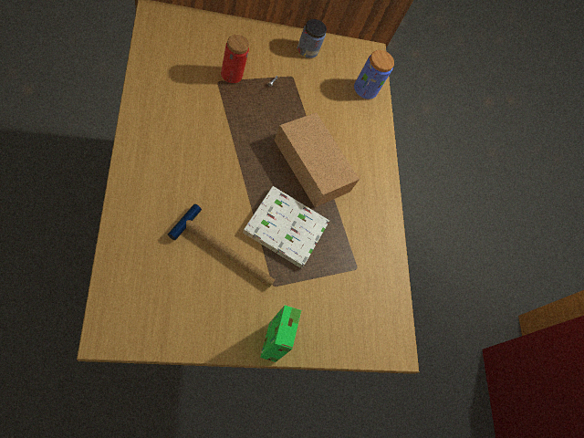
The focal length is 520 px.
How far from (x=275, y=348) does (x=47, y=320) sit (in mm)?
1274

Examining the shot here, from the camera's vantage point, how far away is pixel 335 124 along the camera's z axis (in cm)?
163.7

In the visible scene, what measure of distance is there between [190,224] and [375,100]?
2.528 feet

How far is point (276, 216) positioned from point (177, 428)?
41.82 inches

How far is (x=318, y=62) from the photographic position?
1728mm

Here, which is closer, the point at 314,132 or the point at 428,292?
the point at 314,132

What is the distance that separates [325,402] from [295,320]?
114.5 centimetres

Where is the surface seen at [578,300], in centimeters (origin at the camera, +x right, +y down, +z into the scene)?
(121.3, 34.6, 219.5)

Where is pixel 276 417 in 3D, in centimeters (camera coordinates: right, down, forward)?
(-6.4, 80.1, 208.9)

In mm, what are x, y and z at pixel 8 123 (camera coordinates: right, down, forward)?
(-1277, -430, 2333)

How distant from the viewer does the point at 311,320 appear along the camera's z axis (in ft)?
4.431

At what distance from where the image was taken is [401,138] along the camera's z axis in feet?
9.356

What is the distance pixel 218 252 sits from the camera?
1.367m

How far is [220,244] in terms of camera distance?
134.9 cm

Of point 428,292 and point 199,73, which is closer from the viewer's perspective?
point 199,73

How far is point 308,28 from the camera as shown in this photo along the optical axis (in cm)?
163.1

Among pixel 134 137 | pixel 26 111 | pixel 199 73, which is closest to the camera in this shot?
pixel 134 137

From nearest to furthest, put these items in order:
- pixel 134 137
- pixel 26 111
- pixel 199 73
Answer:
1. pixel 134 137
2. pixel 199 73
3. pixel 26 111

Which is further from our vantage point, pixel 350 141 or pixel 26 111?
pixel 26 111

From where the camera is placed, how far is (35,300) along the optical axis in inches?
80.79

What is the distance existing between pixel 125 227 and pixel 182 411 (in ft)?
3.271

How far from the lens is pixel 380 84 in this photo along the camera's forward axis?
164.7 centimetres

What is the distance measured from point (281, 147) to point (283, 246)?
0.318m
